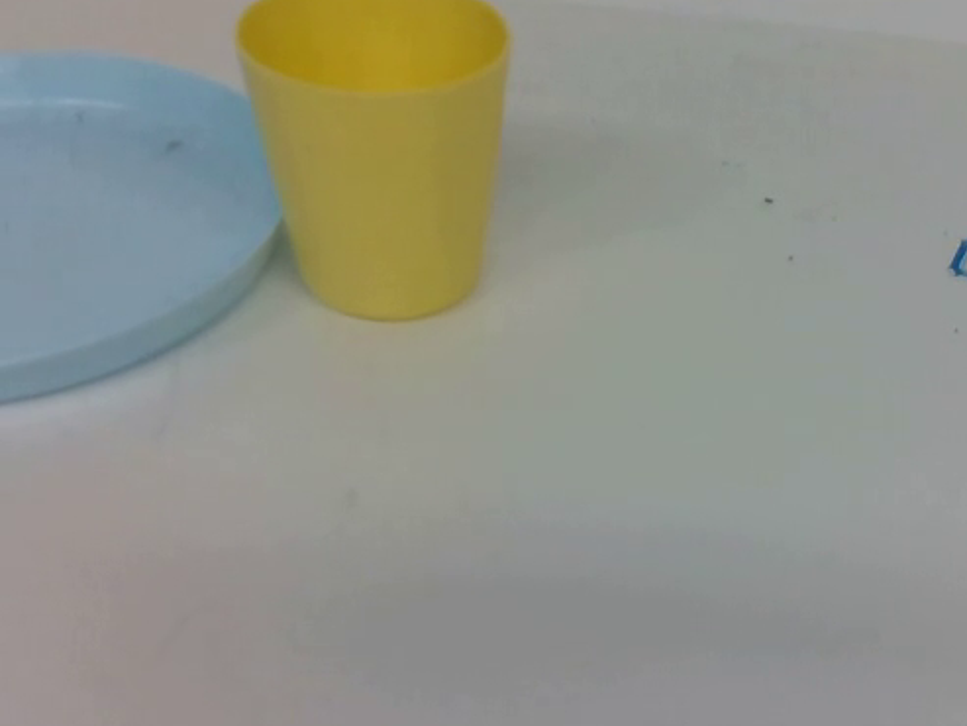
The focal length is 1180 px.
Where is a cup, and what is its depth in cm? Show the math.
Position in the image: (377, 144)
Edge pixels: (265, 148), (499, 148)
Size in the image = 499 - 265 = 234 px
True size ≈ 6.8 cm
Depth = focal length × true size / size in the image = 1180 × 6.8 / 234 = 34.3 cm
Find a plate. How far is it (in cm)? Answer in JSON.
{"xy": [99, 224], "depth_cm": 40.3}
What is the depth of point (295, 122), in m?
0.32
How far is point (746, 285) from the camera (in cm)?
40.3
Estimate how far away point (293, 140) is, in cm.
32.7
